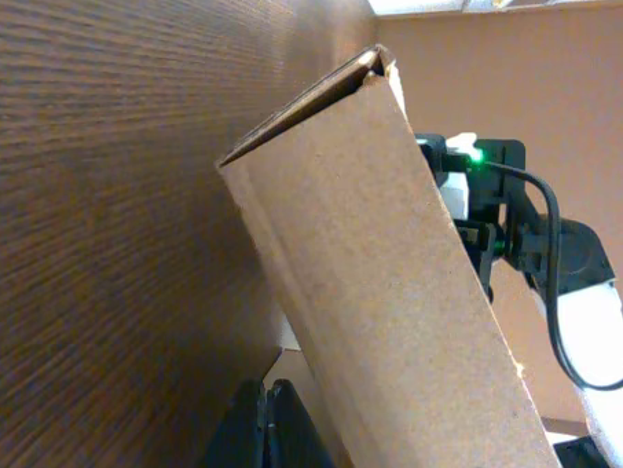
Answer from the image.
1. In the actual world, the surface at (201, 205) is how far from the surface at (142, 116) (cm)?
5.0
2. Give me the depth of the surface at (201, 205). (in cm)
17.5
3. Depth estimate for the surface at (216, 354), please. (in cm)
19.5
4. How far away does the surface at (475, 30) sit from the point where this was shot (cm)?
72.0
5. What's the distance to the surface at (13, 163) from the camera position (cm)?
8.8
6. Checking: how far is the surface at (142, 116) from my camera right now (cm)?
13.2
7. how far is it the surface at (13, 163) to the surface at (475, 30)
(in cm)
76.7
